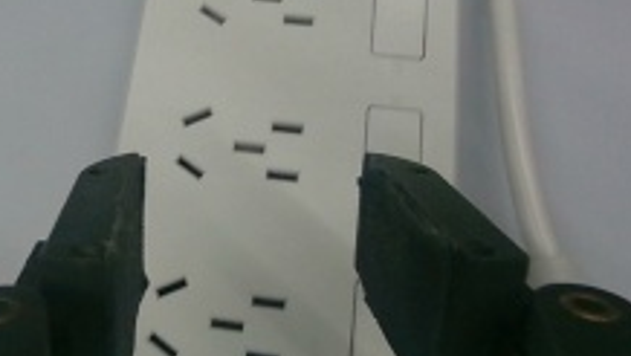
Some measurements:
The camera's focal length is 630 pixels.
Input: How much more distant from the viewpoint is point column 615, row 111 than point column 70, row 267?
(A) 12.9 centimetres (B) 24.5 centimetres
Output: A
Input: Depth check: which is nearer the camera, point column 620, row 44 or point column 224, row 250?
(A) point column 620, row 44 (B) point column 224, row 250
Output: B
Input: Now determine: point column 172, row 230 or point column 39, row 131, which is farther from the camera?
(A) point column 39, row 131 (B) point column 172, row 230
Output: A
